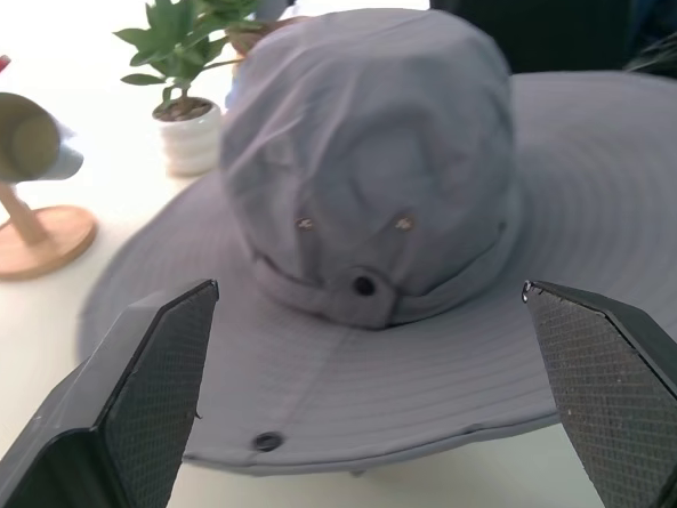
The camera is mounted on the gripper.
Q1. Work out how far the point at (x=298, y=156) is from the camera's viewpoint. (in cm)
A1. Around 16.5 cm.

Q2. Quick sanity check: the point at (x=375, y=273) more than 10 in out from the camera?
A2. Nope

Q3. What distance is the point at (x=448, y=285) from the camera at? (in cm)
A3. About 18.4 cm from the camera.

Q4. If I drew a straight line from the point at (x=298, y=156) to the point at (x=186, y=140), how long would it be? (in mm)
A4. That's roughly 518 mm.

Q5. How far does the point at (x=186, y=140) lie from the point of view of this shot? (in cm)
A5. Close to 62.7 cm.

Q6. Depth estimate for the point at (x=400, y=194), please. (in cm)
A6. Close to 17.8 cm.

